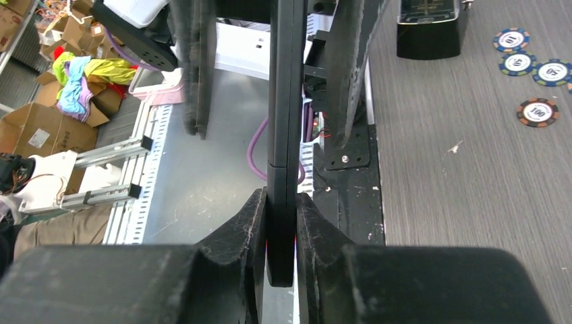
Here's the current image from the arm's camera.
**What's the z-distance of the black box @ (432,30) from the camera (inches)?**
Roughly 16.1 in from the viewpoint.

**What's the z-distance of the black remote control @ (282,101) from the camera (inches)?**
Roughly 4.2 in from the viewpoint.

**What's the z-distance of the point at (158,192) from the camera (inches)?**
Roughly 23.9 in from the viewpoint.

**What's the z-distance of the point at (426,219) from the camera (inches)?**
Roughly 14.6 in from the viewpoint.

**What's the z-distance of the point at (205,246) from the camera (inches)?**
Roughly 3.0 in from the viewpoint.

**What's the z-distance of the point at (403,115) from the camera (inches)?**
Roughly 17.2 in from the viewpoint.

